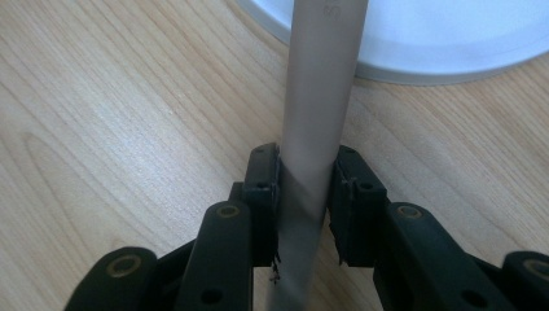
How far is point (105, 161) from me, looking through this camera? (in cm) 11.8 cm.
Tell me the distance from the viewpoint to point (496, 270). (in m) 0.062 m.
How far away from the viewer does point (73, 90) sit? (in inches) 4.7 in.
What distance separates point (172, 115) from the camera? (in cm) 12.0 cm.
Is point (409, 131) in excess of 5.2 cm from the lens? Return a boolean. True
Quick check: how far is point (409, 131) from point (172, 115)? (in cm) 10.1 cm.
